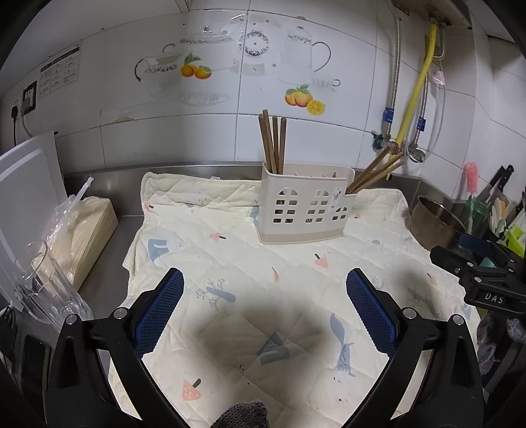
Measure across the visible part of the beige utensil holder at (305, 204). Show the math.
Actual size ≈ 15.5 cm
Edge pixels: (304, 242), (308, 164)
Apparent size = √((308 − 304)² + (242 − 164)²) = 78 px
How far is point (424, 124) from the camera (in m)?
0.41
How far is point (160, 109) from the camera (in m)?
0.34
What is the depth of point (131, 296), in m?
0.24
